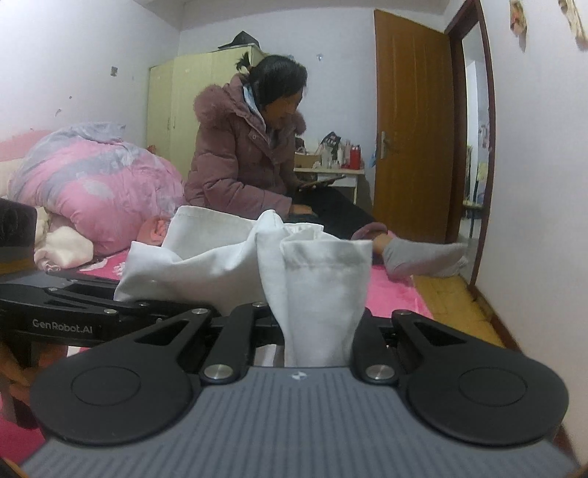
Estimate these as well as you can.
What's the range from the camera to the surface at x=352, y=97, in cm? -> Around 209.0 cm
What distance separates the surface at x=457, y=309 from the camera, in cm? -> Around 137.6 cm
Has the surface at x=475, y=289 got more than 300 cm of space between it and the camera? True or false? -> False
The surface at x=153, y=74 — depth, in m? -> Around 1.979 m
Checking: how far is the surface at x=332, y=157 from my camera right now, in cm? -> Around 209.7 cm
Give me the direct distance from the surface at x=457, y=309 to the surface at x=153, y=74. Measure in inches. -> Around 118.3 in
